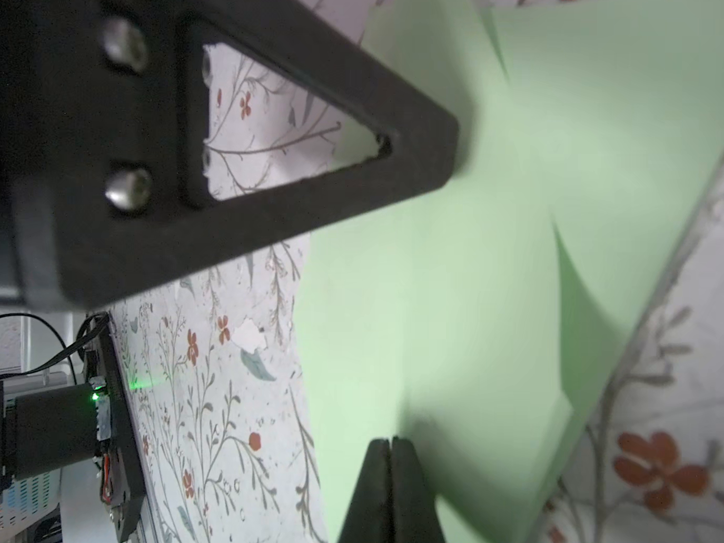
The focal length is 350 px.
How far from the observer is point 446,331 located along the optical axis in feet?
0.290

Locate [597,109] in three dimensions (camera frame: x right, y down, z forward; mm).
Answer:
(44, -28, 62)

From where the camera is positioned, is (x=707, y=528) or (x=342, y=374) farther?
(x=342, y=374)

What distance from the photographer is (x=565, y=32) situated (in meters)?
0.066

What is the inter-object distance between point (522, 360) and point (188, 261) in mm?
68

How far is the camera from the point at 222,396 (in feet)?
0.620

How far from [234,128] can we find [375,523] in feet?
0.555

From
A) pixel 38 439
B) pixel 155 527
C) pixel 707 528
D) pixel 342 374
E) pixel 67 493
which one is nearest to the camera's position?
pixel 707 528

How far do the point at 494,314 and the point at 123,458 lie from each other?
0.333 metres

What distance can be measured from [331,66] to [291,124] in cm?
7.9

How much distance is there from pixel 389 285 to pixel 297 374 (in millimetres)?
59

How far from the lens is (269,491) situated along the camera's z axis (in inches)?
6.09

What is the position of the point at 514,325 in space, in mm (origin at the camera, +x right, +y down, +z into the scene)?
(34, 11, 75)

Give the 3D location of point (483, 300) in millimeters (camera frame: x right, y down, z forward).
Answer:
(29, 6, 80)

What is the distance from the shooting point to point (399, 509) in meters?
0.070

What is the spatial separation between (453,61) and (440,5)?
0.053ft

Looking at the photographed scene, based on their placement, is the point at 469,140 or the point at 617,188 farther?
the point at 469,140

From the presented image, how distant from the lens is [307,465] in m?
0.134

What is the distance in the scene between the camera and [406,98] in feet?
0.239

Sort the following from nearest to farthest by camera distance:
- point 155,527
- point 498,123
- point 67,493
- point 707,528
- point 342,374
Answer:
1. point 707,528
2. point 498,123
3. point 342,374
4. point 155,527
5. point 67,493

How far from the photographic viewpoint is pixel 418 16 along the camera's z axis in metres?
0.093

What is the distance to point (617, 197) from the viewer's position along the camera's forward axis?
60 mm

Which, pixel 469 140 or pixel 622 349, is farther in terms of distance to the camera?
pixel 469 140
